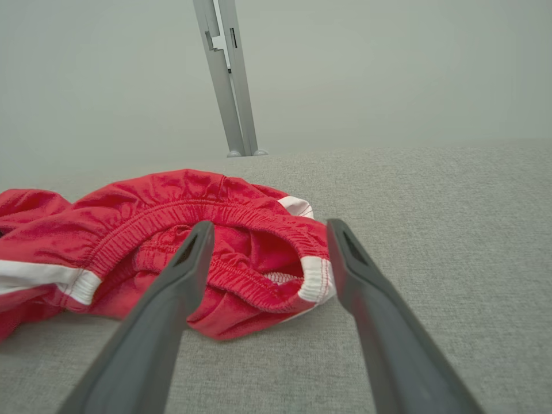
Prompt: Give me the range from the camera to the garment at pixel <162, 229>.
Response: 182 mm

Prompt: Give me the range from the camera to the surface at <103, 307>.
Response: 182 mm

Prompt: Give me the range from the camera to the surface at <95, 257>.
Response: 167 mm

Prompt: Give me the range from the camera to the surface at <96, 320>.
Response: 192 mm

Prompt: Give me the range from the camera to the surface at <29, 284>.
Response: 154 mm

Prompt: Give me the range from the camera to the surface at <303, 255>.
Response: 157 mm

